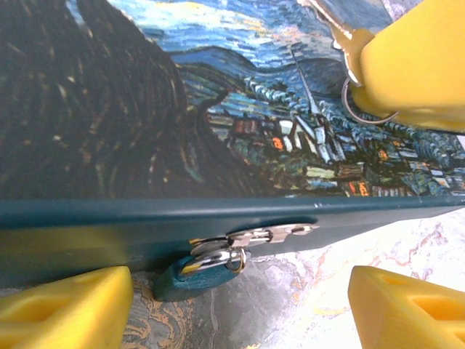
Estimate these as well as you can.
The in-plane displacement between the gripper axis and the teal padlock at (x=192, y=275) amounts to 1.3 cm to the left and 0.9 cm up.
